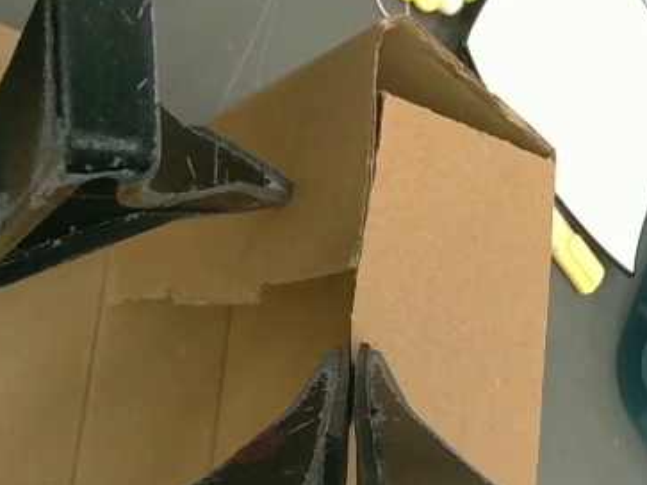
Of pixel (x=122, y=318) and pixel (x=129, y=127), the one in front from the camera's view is pixel (x=129, y=127).
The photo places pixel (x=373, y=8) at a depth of 0.398 m.
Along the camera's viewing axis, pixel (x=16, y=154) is 0.090 m out.
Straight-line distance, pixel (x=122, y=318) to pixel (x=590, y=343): 0.339 m.
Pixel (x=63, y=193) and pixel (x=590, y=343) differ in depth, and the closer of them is pixel (x=63, y=193).
